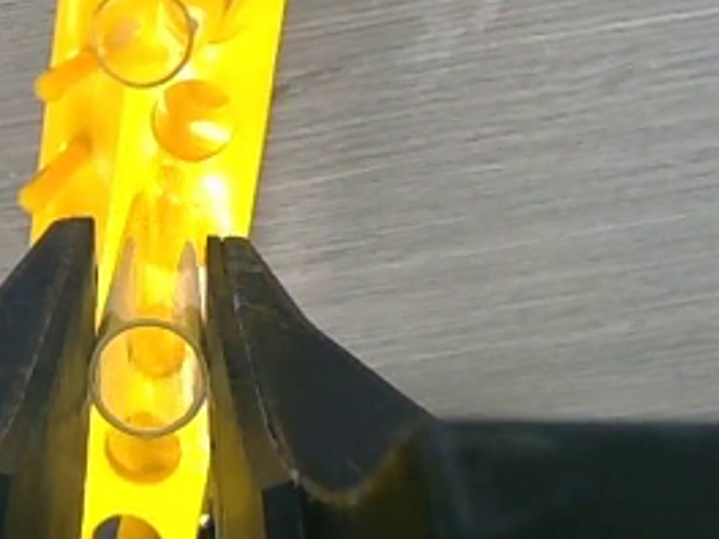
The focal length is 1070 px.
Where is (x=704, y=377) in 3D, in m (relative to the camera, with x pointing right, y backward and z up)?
(0.118, -0.406, -0.036)

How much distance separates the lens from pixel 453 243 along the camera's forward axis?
1.263 ft

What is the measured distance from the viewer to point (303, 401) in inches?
3.48

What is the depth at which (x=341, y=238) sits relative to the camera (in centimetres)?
38.2

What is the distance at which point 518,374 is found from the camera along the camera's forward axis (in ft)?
1.32

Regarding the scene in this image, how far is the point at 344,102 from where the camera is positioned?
367mm

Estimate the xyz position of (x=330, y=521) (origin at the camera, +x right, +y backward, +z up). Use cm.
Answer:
(-0.1, -4.6, -1.0)

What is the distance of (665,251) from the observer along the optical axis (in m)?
0.39

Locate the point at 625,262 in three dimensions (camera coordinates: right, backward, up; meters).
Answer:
(0.089, -0.391, 0.004)

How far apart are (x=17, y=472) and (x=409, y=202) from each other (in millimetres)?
317

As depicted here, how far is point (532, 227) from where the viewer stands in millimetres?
385

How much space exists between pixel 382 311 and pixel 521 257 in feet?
0.17

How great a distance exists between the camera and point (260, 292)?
11.9 centimetres

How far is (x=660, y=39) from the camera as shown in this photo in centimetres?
36.8

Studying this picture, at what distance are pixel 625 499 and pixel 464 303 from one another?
1.173 ft
